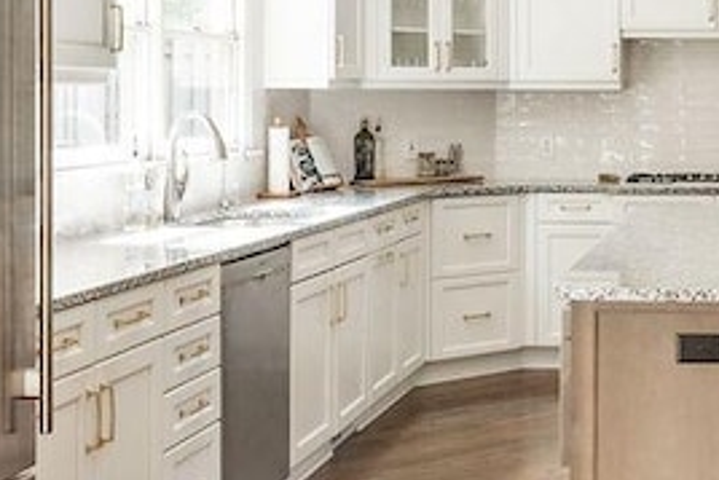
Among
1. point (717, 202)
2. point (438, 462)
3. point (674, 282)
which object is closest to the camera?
point (674, 282)

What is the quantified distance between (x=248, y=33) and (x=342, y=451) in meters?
1.84

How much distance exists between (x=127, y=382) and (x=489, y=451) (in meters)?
2.19

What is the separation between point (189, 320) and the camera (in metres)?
4.01

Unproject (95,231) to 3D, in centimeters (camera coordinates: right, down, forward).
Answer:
(-83, -3, 481)

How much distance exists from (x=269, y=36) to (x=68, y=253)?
246cm

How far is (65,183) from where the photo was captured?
4596 millimetres

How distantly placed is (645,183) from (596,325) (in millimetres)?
3856

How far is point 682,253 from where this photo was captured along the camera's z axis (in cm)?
396

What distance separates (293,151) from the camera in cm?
660

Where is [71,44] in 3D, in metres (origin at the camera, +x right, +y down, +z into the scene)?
(-0.68, -0.47, 3.61)

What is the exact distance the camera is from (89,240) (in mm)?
4664

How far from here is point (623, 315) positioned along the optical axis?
3423 mm

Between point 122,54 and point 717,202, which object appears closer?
point 122,54

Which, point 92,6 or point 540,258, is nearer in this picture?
point 92,6

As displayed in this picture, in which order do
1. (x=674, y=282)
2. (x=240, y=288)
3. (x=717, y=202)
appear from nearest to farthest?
1. (x=674, y=282)
2. (x=240, y=288)
3. (x=717, y=202)

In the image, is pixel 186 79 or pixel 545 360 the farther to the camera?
pixel 545 360

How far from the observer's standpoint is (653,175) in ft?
24.2

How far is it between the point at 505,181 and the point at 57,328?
15.5ft

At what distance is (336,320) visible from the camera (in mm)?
5403

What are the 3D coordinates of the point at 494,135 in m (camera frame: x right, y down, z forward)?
(0.71, -0.55, 7.67)

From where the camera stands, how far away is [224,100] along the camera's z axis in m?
6.15

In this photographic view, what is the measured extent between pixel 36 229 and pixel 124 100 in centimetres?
270
